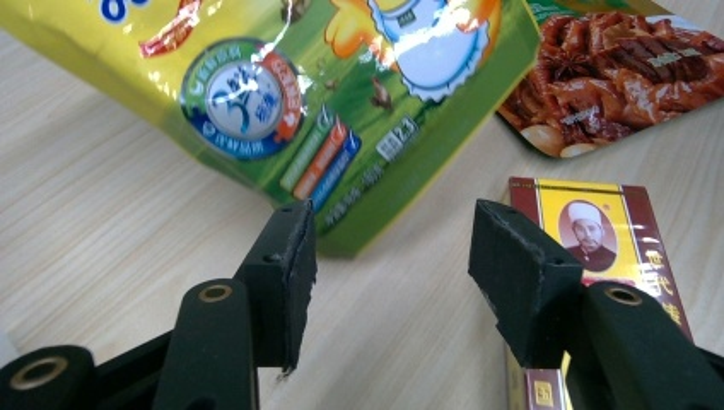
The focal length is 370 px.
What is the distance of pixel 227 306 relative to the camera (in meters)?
0.064

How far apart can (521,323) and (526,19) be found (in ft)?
0.431

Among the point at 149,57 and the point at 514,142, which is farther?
the point at 514,142

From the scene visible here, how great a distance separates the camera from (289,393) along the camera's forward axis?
5.85 inches

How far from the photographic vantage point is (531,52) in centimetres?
15.6

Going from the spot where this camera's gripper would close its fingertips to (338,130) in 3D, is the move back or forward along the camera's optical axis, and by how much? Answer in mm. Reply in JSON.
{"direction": "forward", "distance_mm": 33}

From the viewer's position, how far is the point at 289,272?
74 millimetres

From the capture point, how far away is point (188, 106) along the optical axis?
131mm

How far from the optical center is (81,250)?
7.43 inches

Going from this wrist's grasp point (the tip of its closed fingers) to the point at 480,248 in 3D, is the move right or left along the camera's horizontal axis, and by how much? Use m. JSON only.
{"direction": "right", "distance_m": 0.022}

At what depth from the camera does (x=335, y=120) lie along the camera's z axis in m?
0.146

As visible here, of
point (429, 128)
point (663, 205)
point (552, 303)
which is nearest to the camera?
point (552, 303)

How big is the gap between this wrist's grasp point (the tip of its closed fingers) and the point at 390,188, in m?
0.046

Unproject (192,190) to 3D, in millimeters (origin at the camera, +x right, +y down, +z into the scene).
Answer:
(-94, -8, 204)

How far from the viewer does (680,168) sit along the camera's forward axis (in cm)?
19.4

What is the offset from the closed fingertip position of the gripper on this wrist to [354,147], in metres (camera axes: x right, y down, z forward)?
(-0.013, -0.031, 0.036)

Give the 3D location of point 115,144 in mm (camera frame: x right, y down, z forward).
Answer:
(-152, -37, 226)

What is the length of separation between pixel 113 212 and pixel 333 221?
129 millimetres

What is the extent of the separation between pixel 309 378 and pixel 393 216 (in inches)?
2.96

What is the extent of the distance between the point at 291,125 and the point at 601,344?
11.9 centimetres

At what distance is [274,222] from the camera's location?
0.291 ft

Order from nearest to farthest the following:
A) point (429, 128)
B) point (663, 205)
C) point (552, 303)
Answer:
point (552, 303)
point (429, 128)
point (663, 205)

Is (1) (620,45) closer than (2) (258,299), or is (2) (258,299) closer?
(2) (258,299)

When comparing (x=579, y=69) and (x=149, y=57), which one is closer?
(x=149, y=57)

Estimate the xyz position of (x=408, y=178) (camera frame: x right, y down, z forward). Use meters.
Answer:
(0.020, -0.011, 0.157)

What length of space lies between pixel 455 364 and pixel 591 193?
9.4cm

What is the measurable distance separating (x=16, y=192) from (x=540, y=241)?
0.271m
